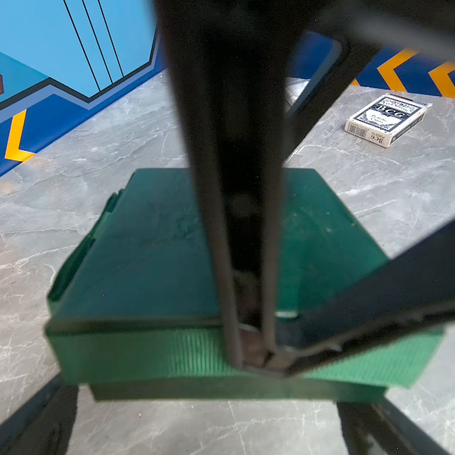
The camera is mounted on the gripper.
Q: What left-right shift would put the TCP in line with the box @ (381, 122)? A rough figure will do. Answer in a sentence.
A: The off-center distance of the box @ (381, 122) from the gripper centerline is 24 centimeters to the right.
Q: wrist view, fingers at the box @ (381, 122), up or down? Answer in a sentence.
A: Aiming the end effector at the box @ (381, 122) requires, in the camera image, a move up.
